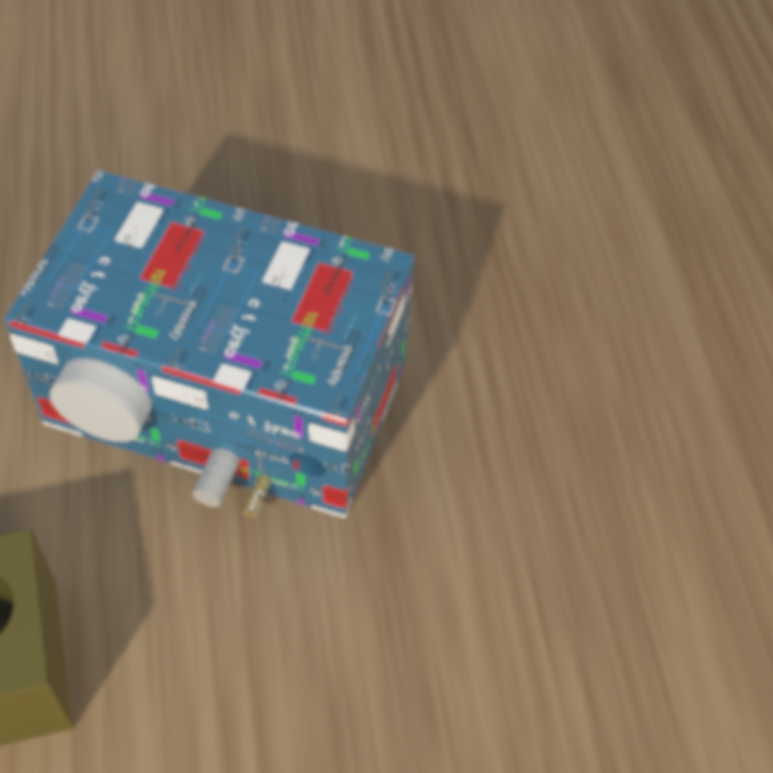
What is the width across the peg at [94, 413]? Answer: 0.033 m.
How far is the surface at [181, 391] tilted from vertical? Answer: 0°.
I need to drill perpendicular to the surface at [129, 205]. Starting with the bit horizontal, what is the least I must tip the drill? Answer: 90°.
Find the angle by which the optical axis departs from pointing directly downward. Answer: 34°.
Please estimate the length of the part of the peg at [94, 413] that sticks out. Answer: 0.011 m.
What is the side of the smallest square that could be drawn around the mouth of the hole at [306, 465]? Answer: 0.014 m.
